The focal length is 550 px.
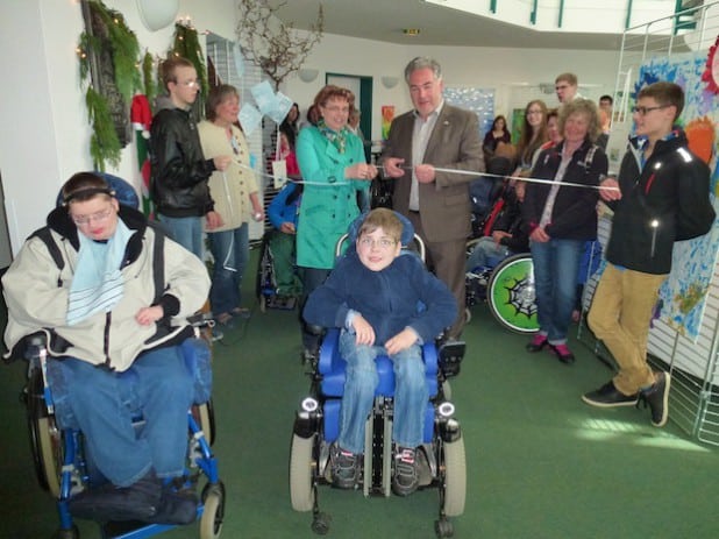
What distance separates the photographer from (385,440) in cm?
208

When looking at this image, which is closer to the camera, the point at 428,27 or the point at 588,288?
the point at 588,288

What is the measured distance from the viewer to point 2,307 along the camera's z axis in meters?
4.52

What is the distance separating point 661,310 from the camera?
3152mm

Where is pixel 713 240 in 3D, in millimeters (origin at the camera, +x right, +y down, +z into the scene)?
(1752, -144, 2736)

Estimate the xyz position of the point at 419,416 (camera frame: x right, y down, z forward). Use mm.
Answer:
(218, 534, 2014)

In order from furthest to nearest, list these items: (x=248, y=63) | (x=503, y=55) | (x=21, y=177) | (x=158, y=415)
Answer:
(x=503, y=55) → (x=248, y=63) → (x=21, y=177) → (x=158, y=415)

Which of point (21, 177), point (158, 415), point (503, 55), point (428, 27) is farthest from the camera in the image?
point (503, 55)

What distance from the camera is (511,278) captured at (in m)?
4.11

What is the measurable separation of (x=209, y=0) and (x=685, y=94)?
3959 mm

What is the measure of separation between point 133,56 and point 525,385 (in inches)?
122

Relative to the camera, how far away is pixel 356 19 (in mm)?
6859

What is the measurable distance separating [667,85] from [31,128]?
3.20 metres

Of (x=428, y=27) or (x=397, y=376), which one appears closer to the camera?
(x=397, y=376)

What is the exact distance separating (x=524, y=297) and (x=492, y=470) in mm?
1828

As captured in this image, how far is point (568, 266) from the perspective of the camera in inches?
137

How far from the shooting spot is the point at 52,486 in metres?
2.01

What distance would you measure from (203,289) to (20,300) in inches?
24.7

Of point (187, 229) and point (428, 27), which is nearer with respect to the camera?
point (187, 229)

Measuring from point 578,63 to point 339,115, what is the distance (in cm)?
775

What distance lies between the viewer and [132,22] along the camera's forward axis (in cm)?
358

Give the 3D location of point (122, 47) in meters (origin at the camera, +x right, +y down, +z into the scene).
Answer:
(-1.39, -1.30, 3.24)

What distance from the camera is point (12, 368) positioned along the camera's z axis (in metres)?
3.41
